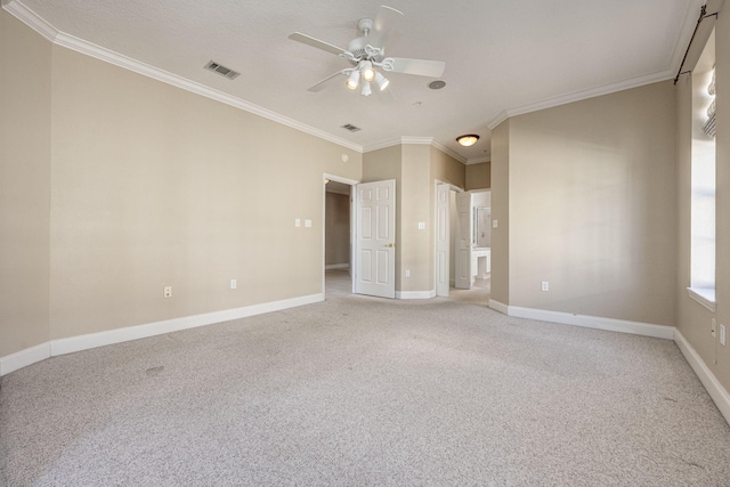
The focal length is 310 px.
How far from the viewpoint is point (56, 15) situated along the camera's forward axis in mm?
2393

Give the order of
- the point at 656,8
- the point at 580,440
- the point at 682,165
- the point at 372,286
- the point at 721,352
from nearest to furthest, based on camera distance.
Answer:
the point at 580,440 < the point at 721,352 < the point at 656,8 < the point at 682,165 < the point at 372,286

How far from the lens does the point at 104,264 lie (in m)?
2.85

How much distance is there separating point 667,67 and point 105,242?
18.8 ft

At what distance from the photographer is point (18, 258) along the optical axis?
7.75 feet

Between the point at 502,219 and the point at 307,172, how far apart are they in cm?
297

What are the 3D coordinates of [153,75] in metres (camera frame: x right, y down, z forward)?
(-2.19, -1.73, 3.16)

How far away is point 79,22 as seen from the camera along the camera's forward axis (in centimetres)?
247

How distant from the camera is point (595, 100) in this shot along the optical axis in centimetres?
352

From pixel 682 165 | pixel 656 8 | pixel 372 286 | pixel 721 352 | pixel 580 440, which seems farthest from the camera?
pixel 372 286

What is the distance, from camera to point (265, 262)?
4234mm

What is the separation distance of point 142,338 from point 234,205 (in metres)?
1.74

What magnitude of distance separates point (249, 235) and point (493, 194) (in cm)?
346

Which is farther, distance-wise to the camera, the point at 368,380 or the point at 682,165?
the point at 682,165

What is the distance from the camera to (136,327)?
305 centimetres

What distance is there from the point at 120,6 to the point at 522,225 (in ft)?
14.9

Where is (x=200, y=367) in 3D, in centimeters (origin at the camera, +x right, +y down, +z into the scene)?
(-129, 97, 238)

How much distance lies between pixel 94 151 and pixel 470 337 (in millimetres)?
4022

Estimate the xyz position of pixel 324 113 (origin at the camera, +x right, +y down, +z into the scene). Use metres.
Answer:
(-0.56, -1.80, 4.23)

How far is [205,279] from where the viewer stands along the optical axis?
3605 mm

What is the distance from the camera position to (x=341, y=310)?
433cm

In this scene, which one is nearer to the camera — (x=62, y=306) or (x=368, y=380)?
(x=368, y=380)

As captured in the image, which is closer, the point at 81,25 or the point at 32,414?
the point at 32,414
